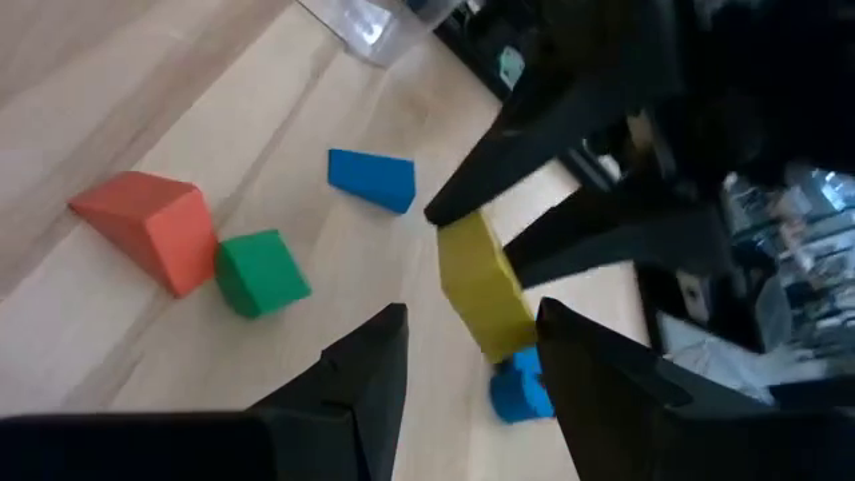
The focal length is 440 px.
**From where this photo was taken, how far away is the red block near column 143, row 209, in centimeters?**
Its depth is about 17.6cm.

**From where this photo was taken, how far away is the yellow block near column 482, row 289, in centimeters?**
Its depth is about 10.4cm.

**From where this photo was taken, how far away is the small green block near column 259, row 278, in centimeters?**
Its depth is about 20.0cm.

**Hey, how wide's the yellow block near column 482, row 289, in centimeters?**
Roughly 1.7cm.

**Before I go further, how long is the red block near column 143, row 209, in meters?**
About 0.056m.

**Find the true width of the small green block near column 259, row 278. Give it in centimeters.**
The small green block near column 259, row 278: about 3.5cm.

